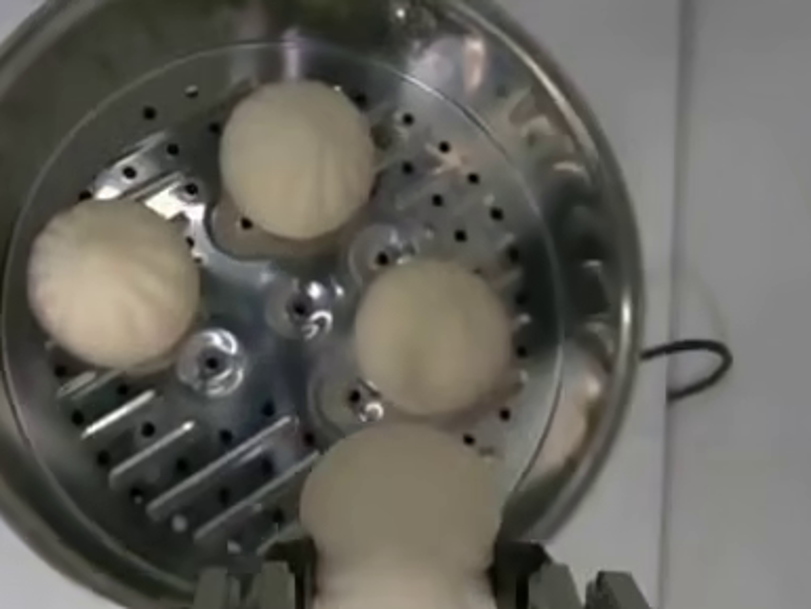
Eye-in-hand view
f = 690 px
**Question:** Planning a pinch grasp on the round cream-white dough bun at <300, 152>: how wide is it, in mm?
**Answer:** ~73 millimetres

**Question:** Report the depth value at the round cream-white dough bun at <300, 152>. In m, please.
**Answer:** ~0.316 metres

